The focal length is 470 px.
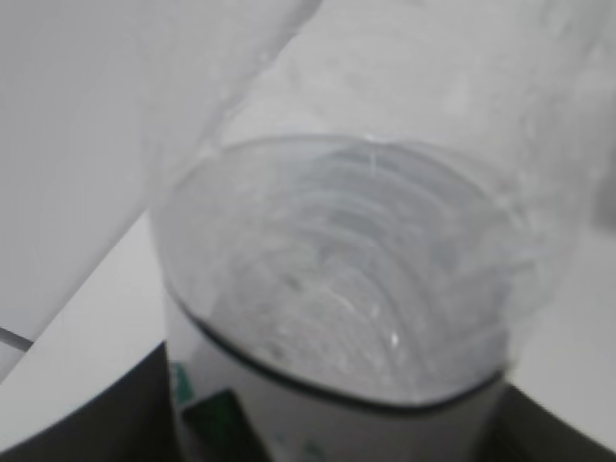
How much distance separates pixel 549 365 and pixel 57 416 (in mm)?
265

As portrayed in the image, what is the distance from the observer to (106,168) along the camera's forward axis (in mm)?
344

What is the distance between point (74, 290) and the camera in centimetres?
34.7

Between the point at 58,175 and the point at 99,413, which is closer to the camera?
the point at 99,413

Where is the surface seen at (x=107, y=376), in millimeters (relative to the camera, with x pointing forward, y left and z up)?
(278, 117, -94)

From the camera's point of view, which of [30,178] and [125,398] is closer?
[125,398]

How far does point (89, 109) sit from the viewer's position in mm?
327

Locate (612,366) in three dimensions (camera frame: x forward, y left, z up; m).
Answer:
(0.160, -0.102, -0.051)

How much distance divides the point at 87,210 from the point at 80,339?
0.09 m

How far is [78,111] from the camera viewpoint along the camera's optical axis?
32.2 centimetres

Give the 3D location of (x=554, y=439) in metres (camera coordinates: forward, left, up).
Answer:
(0.072, -0.037, -0.034)

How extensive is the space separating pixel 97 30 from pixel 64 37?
2.3cm

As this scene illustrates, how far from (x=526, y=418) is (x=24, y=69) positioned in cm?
32.7

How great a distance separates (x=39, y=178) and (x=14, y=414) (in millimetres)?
151

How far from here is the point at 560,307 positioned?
0.587ft

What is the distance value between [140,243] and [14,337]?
0.337 ft

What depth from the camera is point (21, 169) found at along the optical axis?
306 millimetres

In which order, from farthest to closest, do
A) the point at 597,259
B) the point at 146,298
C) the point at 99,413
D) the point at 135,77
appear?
the point at 135,77 → the point at 146,298 → the point at 597,259 → the point at 99,413

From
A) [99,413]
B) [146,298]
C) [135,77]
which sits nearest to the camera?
[99,413]

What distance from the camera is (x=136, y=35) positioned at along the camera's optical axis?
333 millimetres

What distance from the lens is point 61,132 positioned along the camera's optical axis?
0.32 meters

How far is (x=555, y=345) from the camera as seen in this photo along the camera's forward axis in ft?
0.56
